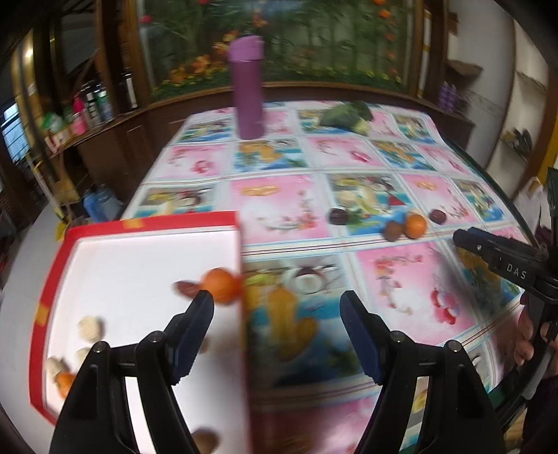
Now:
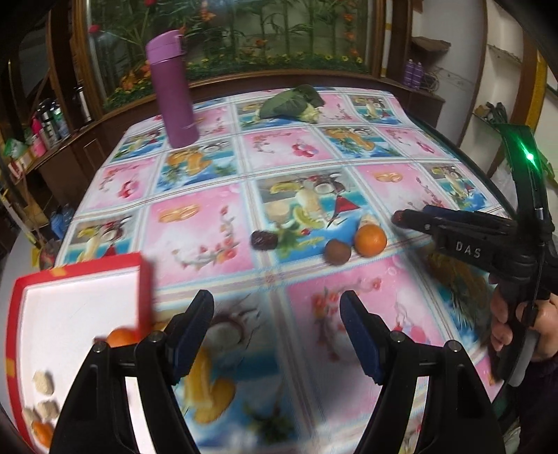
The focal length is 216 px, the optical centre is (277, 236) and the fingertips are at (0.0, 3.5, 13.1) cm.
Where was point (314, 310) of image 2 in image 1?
[377, 270]
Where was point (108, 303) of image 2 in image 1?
[193, 254]
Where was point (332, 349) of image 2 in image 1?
[391, 300]
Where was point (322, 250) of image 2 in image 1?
[381, 230]
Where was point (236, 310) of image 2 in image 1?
[319, 265]
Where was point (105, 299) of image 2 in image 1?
[189, 251]
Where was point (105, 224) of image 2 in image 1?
[181, 191]
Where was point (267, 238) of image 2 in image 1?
[342, 214]
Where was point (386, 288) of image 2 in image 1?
[426, 263]
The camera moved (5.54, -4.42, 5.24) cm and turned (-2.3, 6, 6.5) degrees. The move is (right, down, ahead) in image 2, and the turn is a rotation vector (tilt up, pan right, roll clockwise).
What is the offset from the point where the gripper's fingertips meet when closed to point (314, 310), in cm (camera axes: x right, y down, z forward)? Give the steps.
Same point in image 1: (377, 270)
Lens distortion: small
Without the rotation = (377, 270) rotated by (2.3, -6, -6.5) degrees = (353, 250)
Parallax in y = 250 - 310 = -60 px
Pixels from centre = 250 - 236 = 14 px
Depth = (focal length × move down - pixels from centre × move ahead) / parallax = (216 × (-4.42) - 14 × 5.24) / (-60) = (-954.72 - 73.36) / (-60) = -1028.08 / (-60) = 17.1 cm
Right of the camera ≈ 3.2 cm
Down from the camera ≈ 6.2 cm
Offset = (right, down, depth) - fingertips = (3.2, 6.2, 17.1) - (0.0, 3.5, 13.1) = (3.2, 2.7, 4.0) cm
Would the fingertips close on that exact spot? no
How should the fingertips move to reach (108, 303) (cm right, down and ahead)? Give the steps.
Same point in image 1: (193, 254)
Lens distortion: too large to triangulate
Depth ≈ 15.8 cm
Right of the camera ≈ -16.7 cm
Down from the camera ≈ 6.6 cm
Offset = (right, down, depth) - fingertips = (-16.7, 6.6, 15.8) - (0.0, 3.5, 13.1) = (-16.7, 3.1, 2.7) cm
Would the fingertips close on that exact spot? no
